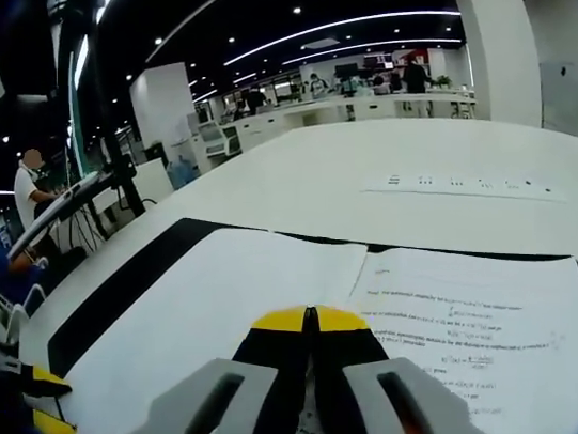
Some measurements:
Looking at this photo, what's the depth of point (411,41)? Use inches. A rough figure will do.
156 inches
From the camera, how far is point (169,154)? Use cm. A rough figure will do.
386 centimeters
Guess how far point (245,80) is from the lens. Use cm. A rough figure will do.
516 centimeters
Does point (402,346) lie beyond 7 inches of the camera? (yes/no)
No
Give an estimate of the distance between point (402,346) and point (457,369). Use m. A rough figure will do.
0.03 meters
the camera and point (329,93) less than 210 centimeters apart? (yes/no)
No
